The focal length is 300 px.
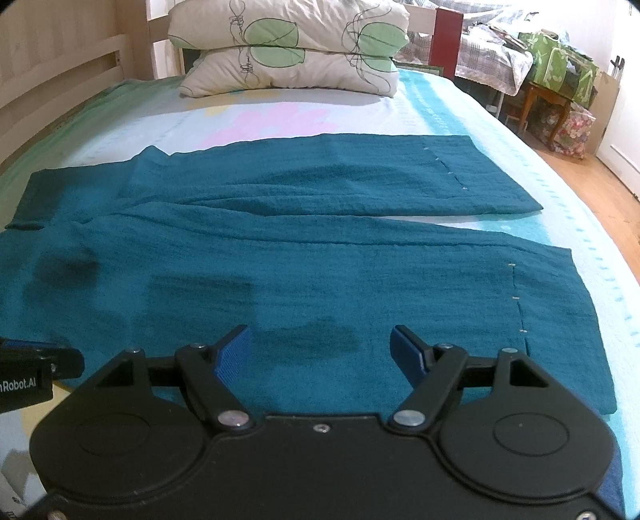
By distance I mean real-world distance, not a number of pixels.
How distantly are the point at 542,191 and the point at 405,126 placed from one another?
280 millimetres

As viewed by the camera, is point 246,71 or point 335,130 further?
point 246,71

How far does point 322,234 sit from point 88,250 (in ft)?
0.85

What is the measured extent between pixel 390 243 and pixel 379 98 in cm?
50.9

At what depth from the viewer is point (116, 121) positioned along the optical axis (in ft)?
1.96

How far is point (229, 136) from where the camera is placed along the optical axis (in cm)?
46.8

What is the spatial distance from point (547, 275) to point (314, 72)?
25.55 inches

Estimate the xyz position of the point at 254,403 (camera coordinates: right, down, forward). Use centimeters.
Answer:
(-5.2, 9.7, 19.8)

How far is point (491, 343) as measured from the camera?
22.8 centimetres

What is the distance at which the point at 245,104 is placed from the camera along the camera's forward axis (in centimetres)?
59.0

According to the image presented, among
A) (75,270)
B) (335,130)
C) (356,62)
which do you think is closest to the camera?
(75,270)

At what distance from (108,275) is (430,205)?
368 millimetres

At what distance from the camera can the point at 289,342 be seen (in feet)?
0.76

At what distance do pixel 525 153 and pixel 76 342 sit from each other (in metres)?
0.78

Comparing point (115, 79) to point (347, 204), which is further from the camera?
point (115, 79)

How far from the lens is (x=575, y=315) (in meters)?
0.24

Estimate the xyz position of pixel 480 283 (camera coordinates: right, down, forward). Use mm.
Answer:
(152, 14, 269)

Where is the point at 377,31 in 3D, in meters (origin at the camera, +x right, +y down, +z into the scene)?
(0.116, -0.536, 0.515)

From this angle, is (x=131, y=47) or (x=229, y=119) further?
(x=131, y=47)

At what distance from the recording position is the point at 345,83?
0.63 meters

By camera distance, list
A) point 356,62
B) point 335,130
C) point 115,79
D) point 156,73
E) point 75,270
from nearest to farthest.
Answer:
point 75,270 < point 335,130 < point 356,62 < point 115,79 < point 156,73

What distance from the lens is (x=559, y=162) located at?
130.4 centimetres

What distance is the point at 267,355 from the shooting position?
0.22m
